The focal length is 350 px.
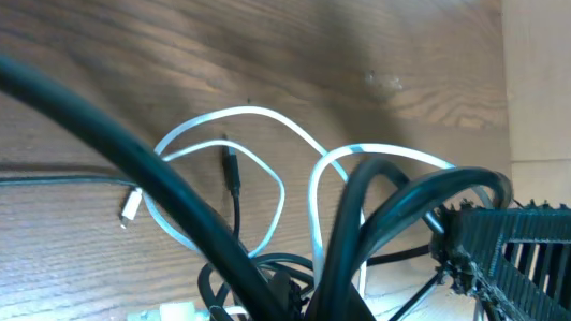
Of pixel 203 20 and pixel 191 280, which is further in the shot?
pixel 203 20

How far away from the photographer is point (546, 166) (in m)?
0.720

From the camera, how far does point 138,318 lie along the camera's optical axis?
248 mm

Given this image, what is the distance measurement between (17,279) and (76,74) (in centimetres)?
12.8

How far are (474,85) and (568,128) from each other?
23.7 centimetres

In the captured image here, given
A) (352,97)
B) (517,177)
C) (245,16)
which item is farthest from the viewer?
(517,177)

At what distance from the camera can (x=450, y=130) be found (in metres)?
0.583

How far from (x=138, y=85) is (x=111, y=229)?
4.05 inches

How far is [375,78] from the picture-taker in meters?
0.448

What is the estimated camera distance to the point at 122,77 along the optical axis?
253mm

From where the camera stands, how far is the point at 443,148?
0.564 m

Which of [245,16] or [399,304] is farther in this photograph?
[399,304]

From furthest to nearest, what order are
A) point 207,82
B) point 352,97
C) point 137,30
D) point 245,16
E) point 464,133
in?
point 464,133
point 352,97
point 245,16
point 207,82
point 137,30

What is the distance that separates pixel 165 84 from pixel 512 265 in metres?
0.251

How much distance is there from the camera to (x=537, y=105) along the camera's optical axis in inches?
28.94

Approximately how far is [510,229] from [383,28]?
0.425 metres

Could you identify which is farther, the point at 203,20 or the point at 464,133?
the point at 464,133

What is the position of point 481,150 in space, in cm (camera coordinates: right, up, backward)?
(39.3, 2.0, -66.8)

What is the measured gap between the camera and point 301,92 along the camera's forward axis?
36.2cm

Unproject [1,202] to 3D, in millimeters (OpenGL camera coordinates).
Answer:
(-160, -24, -207)

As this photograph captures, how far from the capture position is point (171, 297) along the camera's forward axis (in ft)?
0.865

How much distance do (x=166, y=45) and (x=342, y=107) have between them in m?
0.204

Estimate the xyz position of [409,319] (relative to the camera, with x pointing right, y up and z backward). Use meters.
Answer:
(0.173, -0.221, -0.467)
